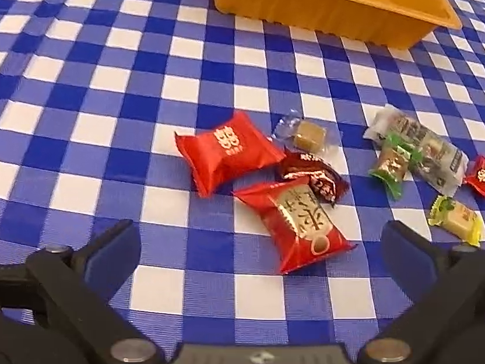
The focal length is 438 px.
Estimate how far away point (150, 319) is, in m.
0.204
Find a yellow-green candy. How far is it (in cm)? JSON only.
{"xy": [455, 215], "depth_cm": 28.8}
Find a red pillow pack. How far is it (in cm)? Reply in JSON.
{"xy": [228, 151], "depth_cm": 26.7}
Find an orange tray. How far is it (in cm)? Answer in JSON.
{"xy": [273, 11], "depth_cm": 41.7}
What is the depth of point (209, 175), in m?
0.259
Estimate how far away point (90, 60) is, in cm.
33.2
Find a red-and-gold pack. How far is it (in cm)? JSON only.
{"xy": [302, 221], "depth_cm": 23.7}
